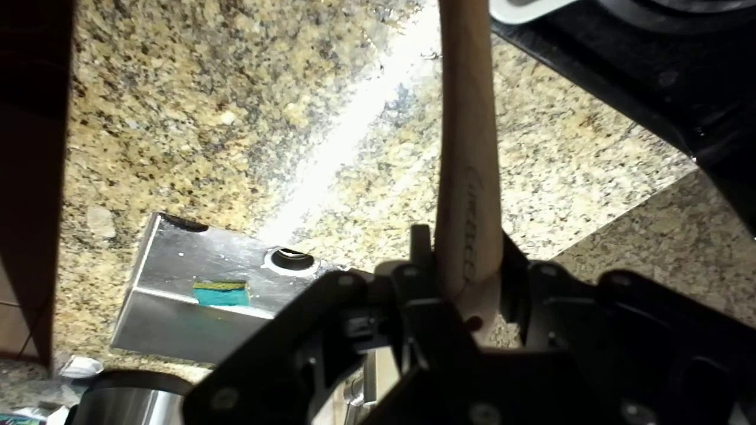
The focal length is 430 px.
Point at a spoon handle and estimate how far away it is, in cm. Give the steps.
Location: (471, 147)
Opposite edges: (441, 164), (498, 164)
Size in pixels = 498 − 441 = 57 px
Physical size ≈ 1.9 cm
Distance = focal length × physical size ÷ size in pixels = 430 × 1.9 ÷ 57 = 14.3 cm
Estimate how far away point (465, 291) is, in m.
0.134
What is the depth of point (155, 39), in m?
0.355
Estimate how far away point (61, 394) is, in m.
1.052
